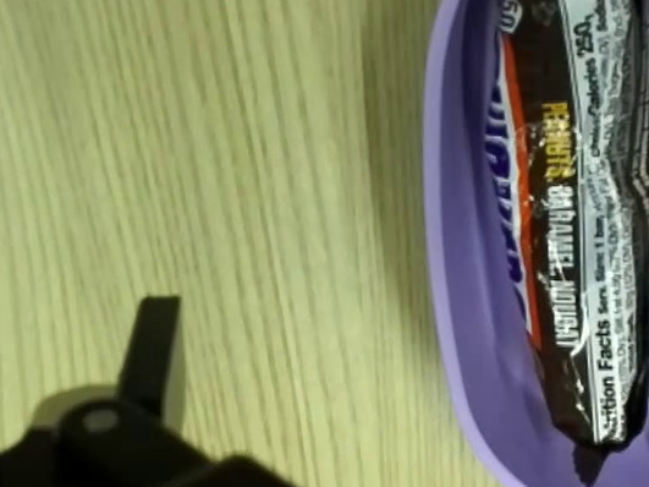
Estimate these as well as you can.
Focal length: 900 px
estimated depth of the brown bar @ <584, 187> = 8.0 inches
the spot at pixel <521, 328> camera distance = 8.9 inches
camera-to-spot at pixel <483, 82> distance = 8.0 inches
which farther the spot at pixel <293, 368> or the spot at pixel <531, 126> = The spot at pixel <293, 368>
the spot at pixel <308, 109>–the brown bar @ <584, 187> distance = 2.6 inches
the spot at pixel <520, 319> depth from viewpoint = 8.9 inches
3D dist the spot at pixel <483, 82> to the spot at pixel <520, 319> = 2.4 inches
